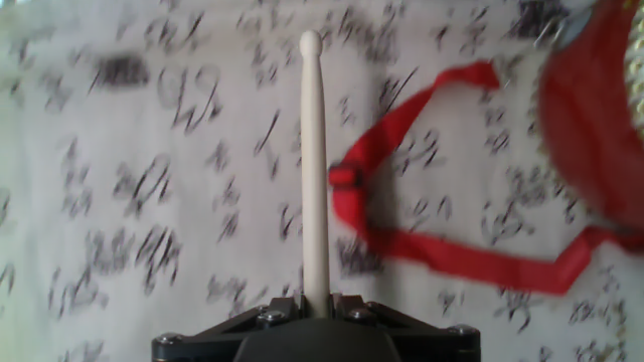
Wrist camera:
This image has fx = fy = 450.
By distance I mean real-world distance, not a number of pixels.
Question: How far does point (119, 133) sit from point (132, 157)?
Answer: 2.0 centimeters

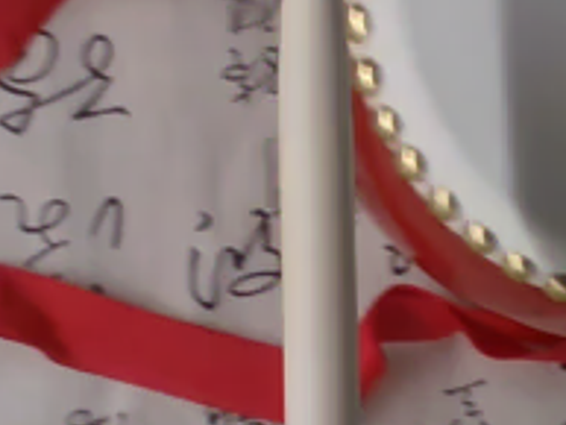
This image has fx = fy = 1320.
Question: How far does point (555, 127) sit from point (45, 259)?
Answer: 18.3 centimeters

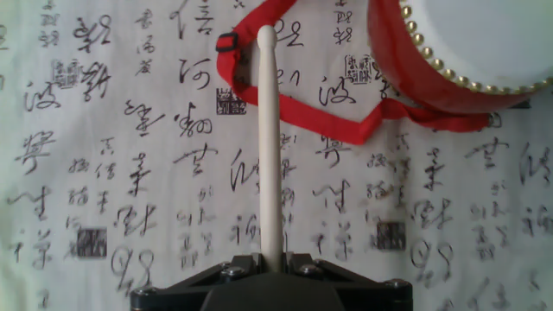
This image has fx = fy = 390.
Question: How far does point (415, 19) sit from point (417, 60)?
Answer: 3.2 centimeters

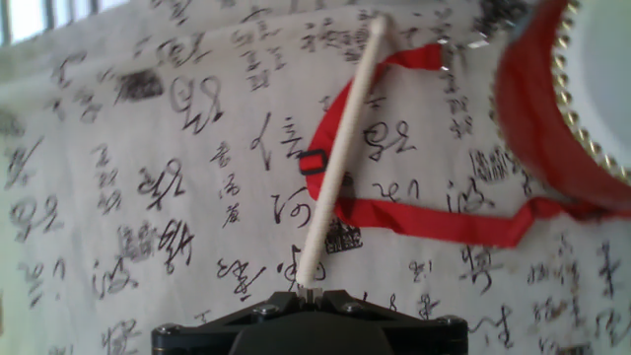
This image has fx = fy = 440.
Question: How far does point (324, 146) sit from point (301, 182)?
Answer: 3.0 centimeters

